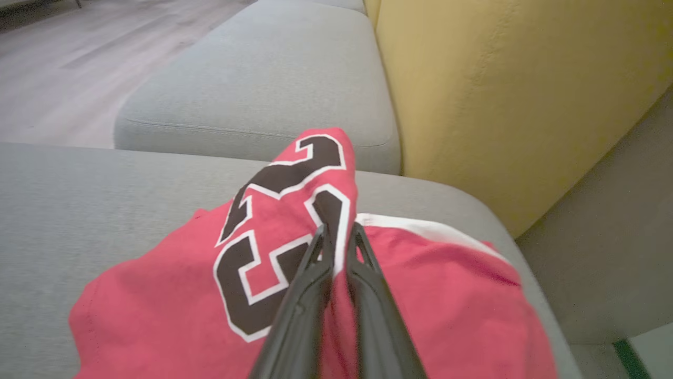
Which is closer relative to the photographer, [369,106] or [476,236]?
[476,236]

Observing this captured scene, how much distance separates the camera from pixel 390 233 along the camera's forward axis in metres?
0.231

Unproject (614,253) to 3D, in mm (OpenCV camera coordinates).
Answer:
(456, 71, 403)

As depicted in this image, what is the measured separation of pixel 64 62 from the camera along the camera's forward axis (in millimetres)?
1382

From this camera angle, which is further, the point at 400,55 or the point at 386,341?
the point at 400,55

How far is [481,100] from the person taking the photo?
35.9 cm

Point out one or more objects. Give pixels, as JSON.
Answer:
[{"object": "garment", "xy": [263, 273]}, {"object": "white band", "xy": [436, 231]}]

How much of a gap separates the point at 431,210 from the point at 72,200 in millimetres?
408

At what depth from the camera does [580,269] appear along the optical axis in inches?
17.99

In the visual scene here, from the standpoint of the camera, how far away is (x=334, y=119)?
48.9cm

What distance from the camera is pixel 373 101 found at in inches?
22.32

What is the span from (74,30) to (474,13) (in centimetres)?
278.1

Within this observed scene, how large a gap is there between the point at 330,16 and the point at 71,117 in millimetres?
1161

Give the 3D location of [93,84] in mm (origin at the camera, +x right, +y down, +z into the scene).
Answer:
(-1204, -625, 1227)

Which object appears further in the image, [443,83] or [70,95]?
[70,95]

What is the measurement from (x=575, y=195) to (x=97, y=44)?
2.547 m

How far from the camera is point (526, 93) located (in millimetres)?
334

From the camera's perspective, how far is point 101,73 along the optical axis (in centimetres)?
132.2
